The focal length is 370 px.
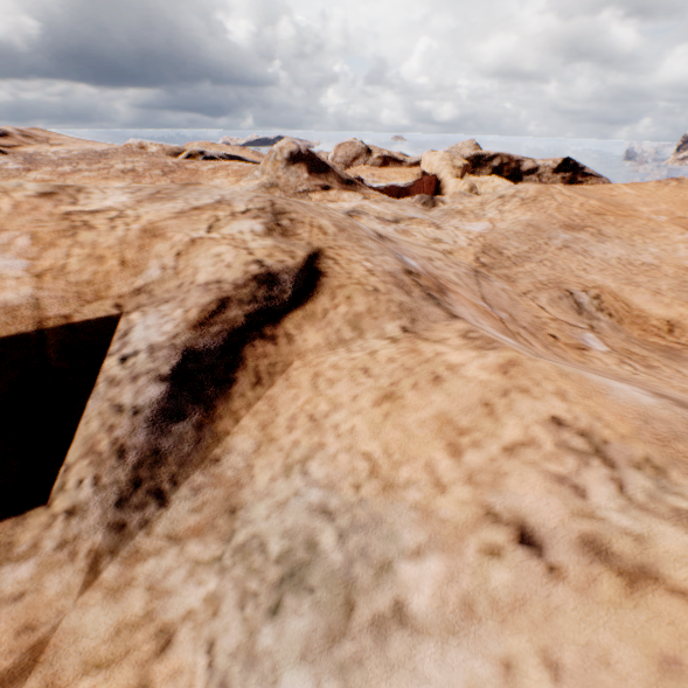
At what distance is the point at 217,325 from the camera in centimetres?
430

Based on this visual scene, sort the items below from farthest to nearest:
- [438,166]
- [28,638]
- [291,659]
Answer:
[438,166] → [28,638] → [291,659]

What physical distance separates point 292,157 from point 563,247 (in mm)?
16166

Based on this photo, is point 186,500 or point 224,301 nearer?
point 186,500

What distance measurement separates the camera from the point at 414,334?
4.44 m

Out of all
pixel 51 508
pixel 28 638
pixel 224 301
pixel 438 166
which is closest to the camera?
pixel 28 638

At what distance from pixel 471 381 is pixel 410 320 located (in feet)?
5.07

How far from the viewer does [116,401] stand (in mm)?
3886

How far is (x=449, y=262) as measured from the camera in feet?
26.0

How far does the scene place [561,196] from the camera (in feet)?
40.3

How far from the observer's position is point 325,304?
4735 millimetres

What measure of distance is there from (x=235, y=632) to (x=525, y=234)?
11045mm

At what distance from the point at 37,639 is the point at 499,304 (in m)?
7.01

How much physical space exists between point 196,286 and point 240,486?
2.58 meters

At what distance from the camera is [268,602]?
8.98 ft

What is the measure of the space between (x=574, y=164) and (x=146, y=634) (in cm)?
6619

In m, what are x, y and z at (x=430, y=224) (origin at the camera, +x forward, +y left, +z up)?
(11.21, -2.58, 3.56)

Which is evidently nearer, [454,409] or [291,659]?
[291,659]

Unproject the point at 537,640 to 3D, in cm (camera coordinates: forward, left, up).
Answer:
(197, -104, -159)

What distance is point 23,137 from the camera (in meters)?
39.9

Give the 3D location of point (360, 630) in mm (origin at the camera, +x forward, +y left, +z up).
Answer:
(2358, -105, -1830)

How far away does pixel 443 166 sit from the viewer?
4443cm

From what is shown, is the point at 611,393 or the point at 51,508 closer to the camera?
the point at 611,393
